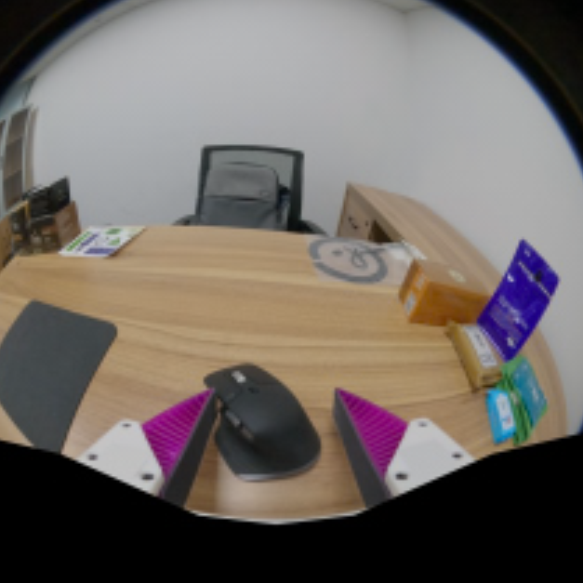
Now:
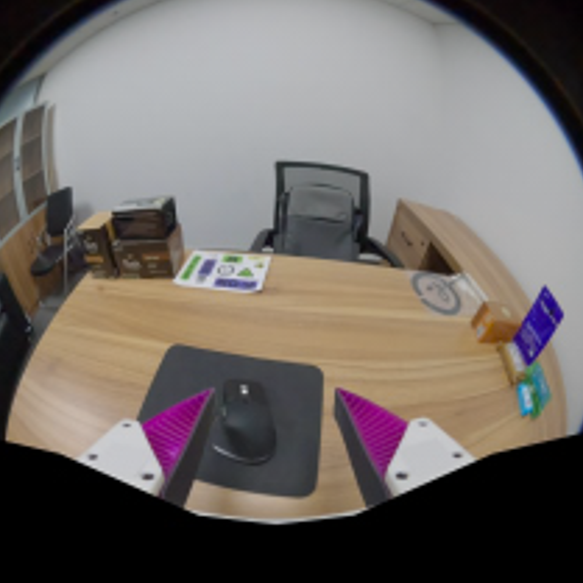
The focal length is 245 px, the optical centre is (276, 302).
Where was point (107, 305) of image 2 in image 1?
[16, 275]
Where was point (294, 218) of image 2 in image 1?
[210, 199]
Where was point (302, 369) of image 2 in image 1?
[100, 327]
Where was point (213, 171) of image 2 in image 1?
[164, 167]
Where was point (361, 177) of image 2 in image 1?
[295, 156]
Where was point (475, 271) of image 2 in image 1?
[426, 245]
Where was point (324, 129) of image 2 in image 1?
[274, 119]
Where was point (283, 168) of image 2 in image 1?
[210, 153]
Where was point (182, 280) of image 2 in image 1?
[66, 251]
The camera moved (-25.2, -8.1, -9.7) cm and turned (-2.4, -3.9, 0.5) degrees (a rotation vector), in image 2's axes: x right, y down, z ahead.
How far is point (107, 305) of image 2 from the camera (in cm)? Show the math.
In image 1: (16, 275)
Lens distortion: too large to triangulate
Estimated depth ≈ 44.2 cm
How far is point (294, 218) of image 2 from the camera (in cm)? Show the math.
In image 1: (210, 199)
Lens distortion: too large to triangulate
Estimated depth ≈ 89.0 cm
